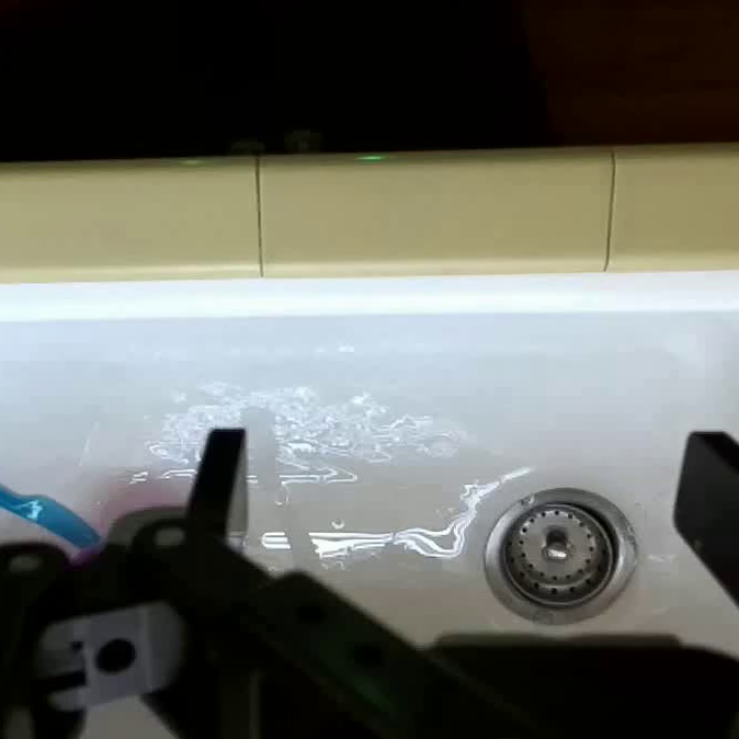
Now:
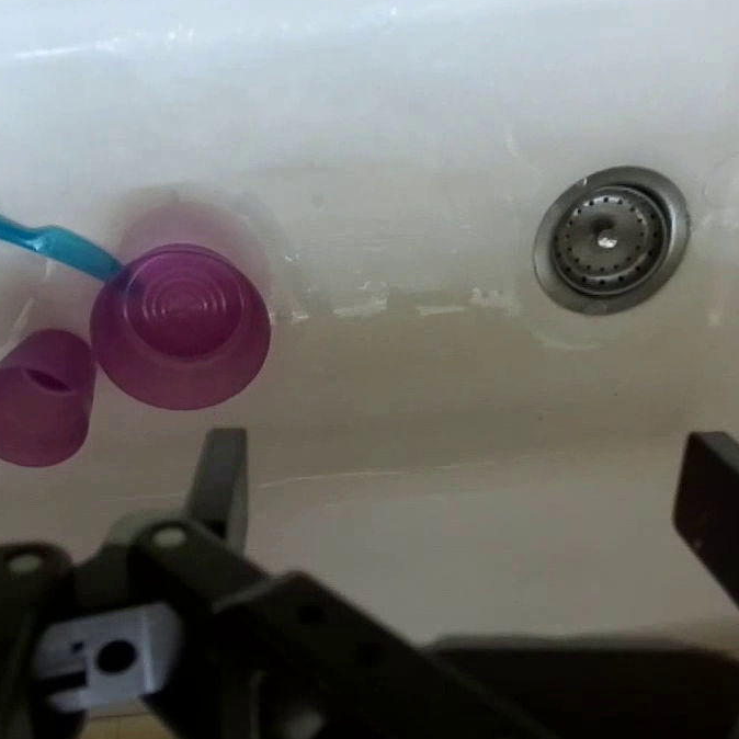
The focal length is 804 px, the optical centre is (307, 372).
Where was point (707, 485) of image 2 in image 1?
on the gripper
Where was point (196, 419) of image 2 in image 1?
hidden
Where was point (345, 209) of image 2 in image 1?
[307, 504]
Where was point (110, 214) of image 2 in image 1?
[93, 490]
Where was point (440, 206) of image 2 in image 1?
[395, 509]
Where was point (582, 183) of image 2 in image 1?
[531, 499]
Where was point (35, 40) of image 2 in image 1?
[46, 345]
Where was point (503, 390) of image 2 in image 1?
hidden
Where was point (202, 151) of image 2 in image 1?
[180, 444]
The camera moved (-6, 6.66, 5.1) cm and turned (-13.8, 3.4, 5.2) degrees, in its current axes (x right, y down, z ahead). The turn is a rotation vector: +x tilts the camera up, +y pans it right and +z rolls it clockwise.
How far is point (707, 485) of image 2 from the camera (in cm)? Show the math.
Same point in image 1: it moves with the camera, so can't triangulate
Depth by eye ≈ 15.0 cm
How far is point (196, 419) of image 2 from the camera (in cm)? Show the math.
Same point in image 1: hidden, so can't triangulate
Depth by eye ≈ 62.1 cm
